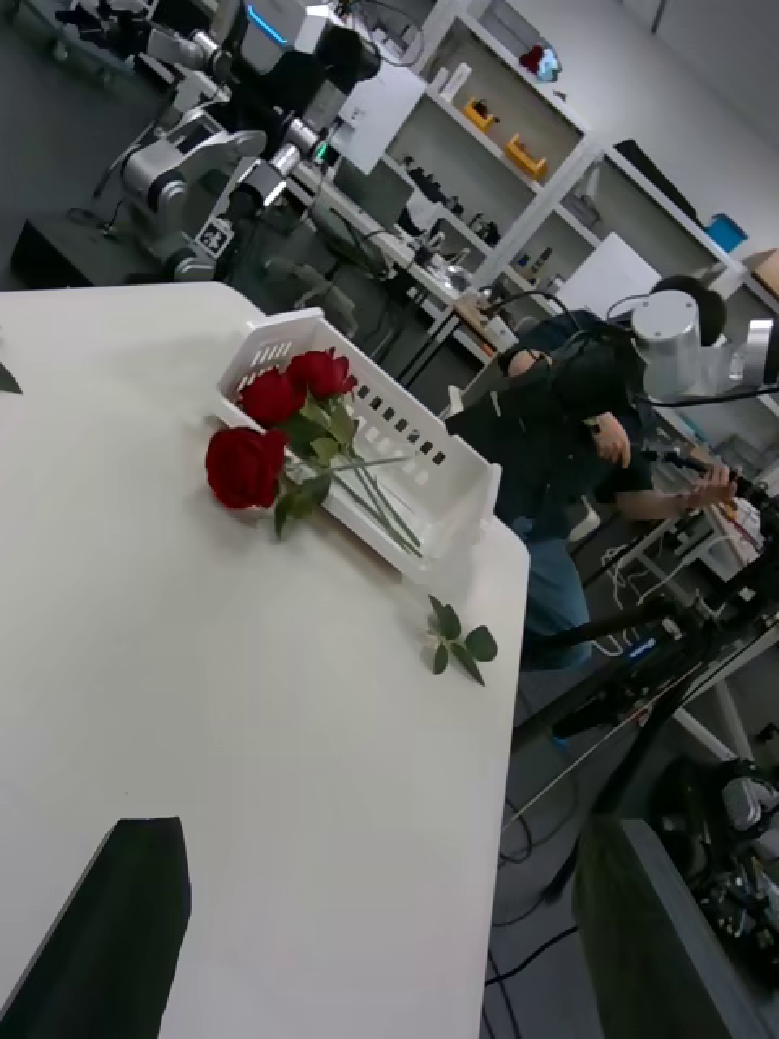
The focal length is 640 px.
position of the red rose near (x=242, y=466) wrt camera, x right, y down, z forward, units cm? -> [-14.0, -5.2, 62.2]
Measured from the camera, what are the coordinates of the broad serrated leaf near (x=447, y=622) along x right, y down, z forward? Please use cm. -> [7.2, 12.1, 75.1]
